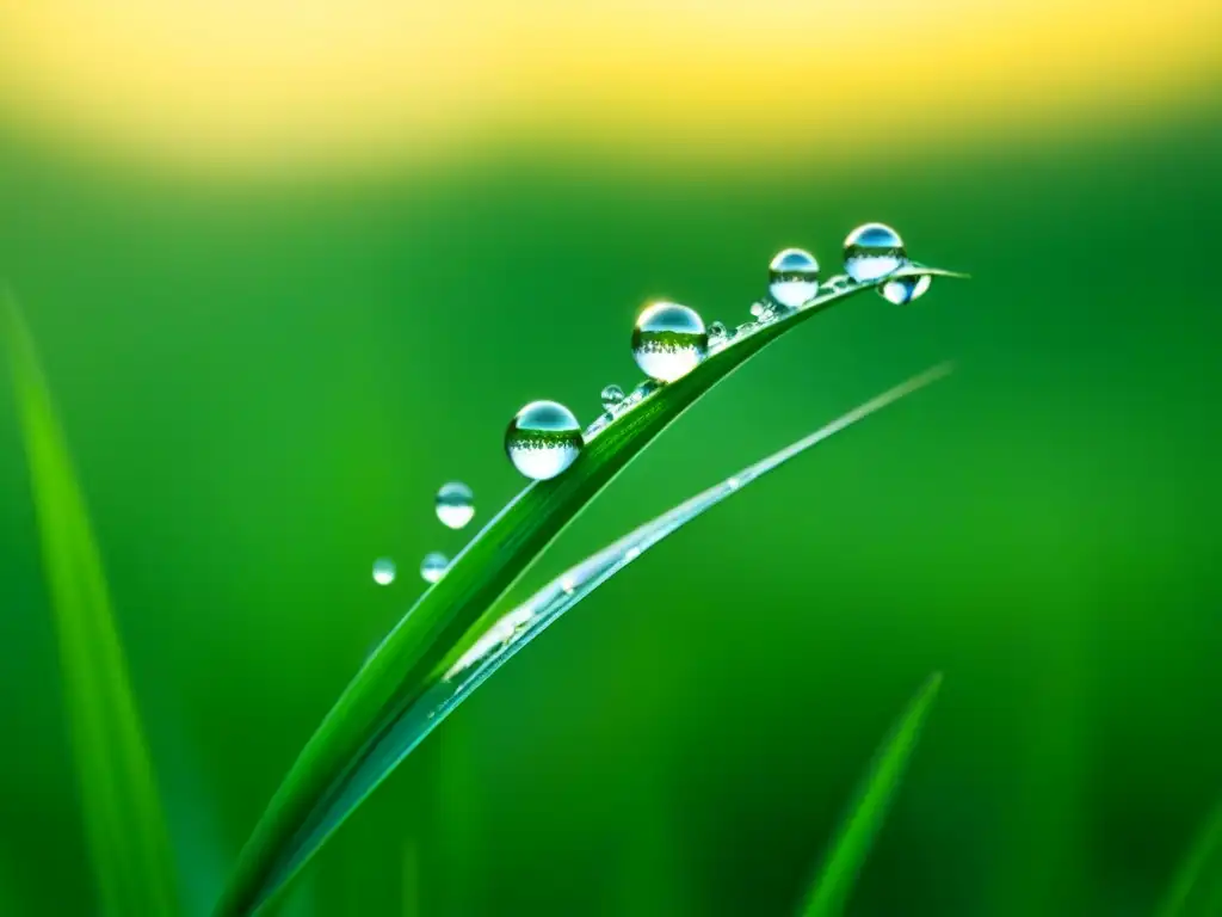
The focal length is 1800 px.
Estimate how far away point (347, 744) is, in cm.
6.0
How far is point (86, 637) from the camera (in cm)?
6.8
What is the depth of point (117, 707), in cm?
6.8
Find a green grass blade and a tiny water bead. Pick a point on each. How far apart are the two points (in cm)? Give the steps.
Green grass blade: pixel (561, 598), depth ~ 6.5 cm
Tiny water bead: pixel (668, 342), depth ~ 7.2 cm
Difference in the image plane ~ 1.1 cm
Depth difference = 7.2 - 6.5 = 0.7 cm
Straight-line distance = sqrt(difference in the image plane**2 + depth difference**2) = sqrt(1.1**2 + 0.7**2) = 1.3 cm
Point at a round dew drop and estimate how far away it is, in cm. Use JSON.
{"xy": [543, 439], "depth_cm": 6.7}
